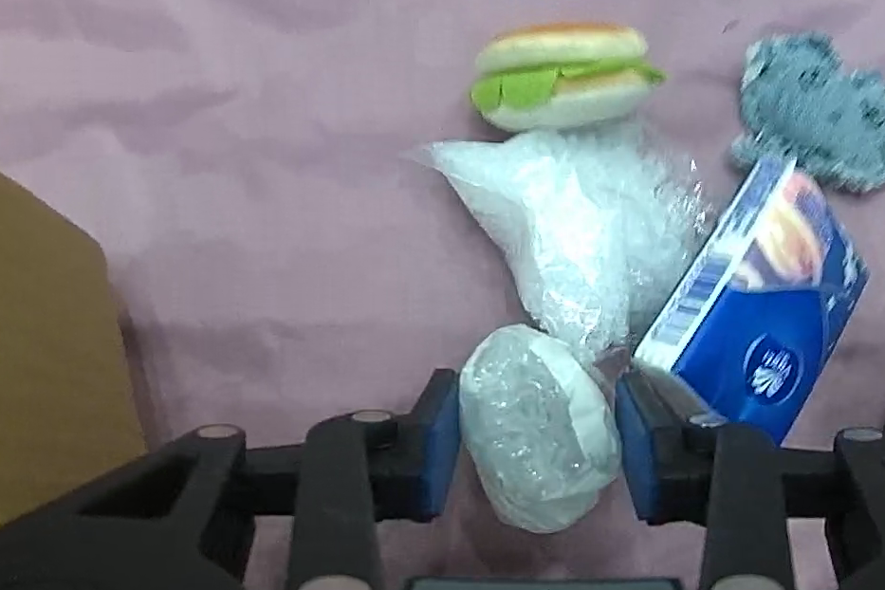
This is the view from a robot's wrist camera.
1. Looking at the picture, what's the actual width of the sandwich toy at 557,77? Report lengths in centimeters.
Best guess: 3.1 cm.
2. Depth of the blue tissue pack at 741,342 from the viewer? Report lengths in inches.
Roughly 6.7 in from the viewpoint.
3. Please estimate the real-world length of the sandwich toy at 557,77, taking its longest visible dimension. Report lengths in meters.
Best guess, 0.053 m.
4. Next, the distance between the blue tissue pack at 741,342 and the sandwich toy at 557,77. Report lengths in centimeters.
Somewhere around 8.8 cm.
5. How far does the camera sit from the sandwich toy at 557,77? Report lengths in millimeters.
Roughly 196 mm.
